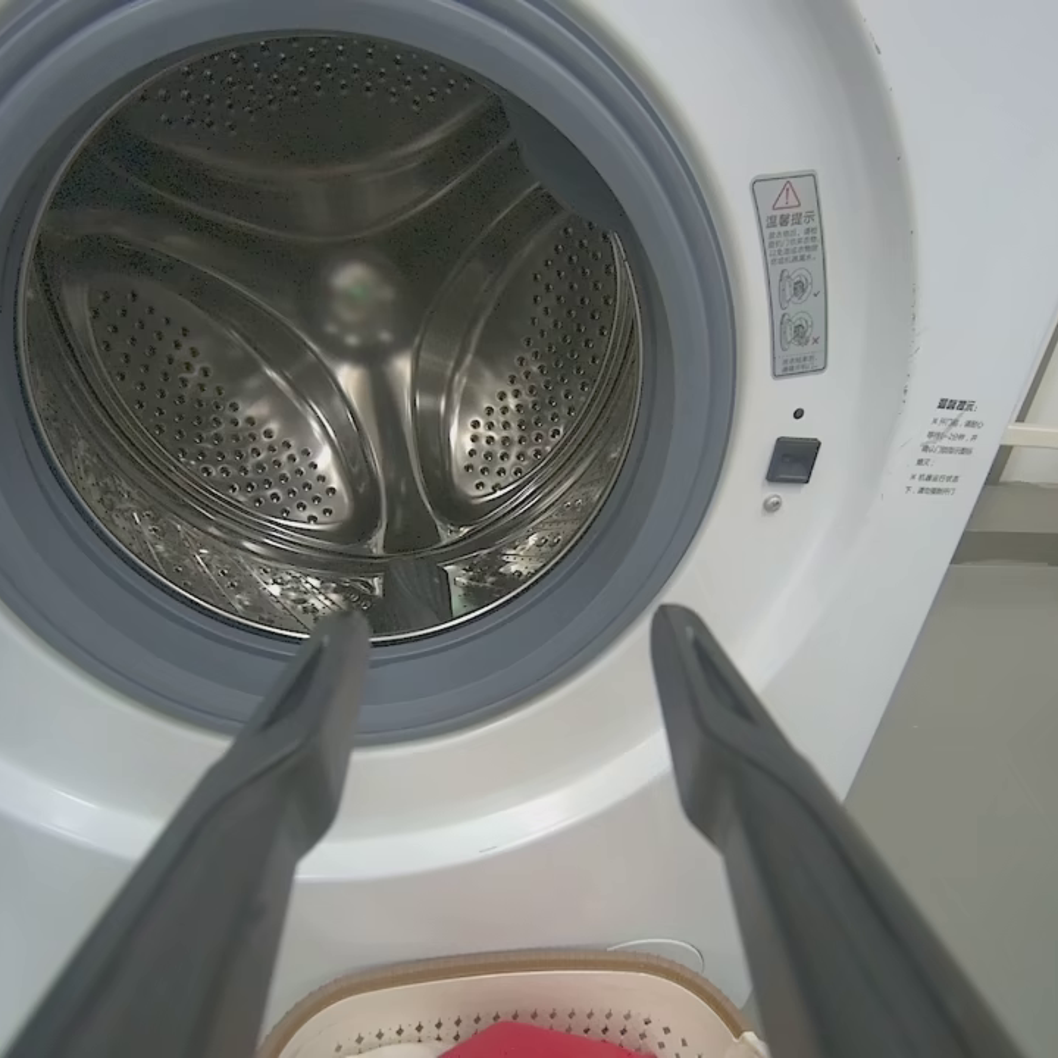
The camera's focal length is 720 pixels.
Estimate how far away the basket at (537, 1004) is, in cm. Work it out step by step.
True size: about 24.9 cm
Edge pixels: (297, 1004), (732, 1004)
Size in pixels = 732 - 297 = 435 px
Distance from the camera = focal length * true size / size in pixels = 720 * 24.9 / 435 = 41.2 cm
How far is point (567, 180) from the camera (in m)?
0.28
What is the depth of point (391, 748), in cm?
36.8
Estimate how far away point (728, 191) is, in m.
0.27
